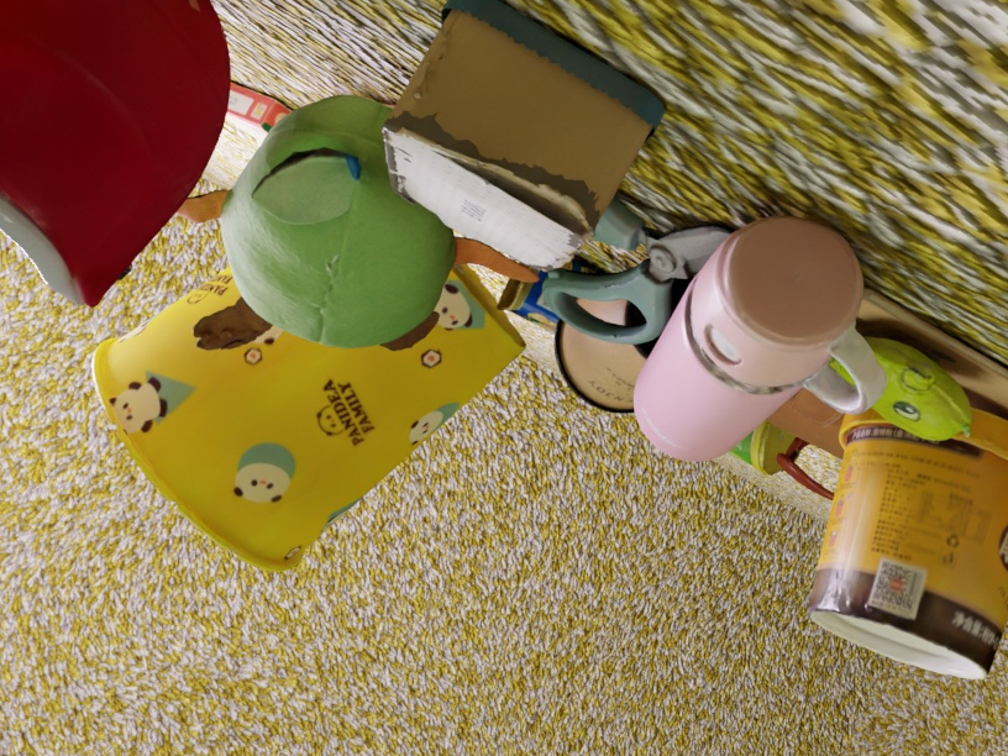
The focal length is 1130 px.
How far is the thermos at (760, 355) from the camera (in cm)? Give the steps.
Edges: (635, 382), (859, 310)
Physical span across the view ≈ 10.6 cm
Span in the image = √((859 - 635)² + (382 - 310)²) = 235 px
Distance from the camera = focal length × physical span / span in the image = 1130 × 10.6 / 235 = 51.0 cm
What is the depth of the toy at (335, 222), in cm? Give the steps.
Edges: (178, 210), (533, 279)
Physical span across the view ≈ 20.2 cm
Span in the image = √((533 - 178)² + (279 - 210)²) = 362 px
Distance from the camera = focal length × physical span / span in the image = 1130 × 20.2 / 362 = 63.1 cm
